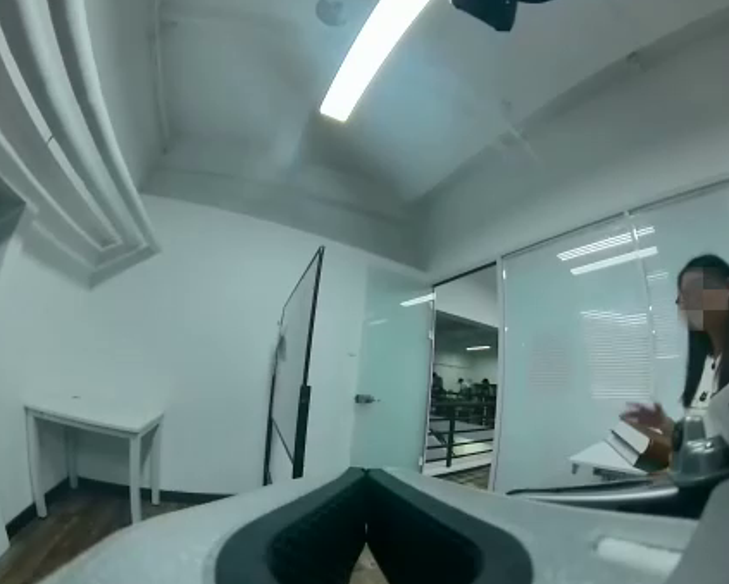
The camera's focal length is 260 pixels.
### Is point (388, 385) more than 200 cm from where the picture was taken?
Yes.

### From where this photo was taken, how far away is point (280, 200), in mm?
2537 mm.

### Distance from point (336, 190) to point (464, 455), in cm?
380.2 cm.

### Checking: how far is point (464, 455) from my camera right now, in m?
3.038 m.

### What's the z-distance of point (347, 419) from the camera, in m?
2.129 m.

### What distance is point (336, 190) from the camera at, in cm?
286.2 cm.

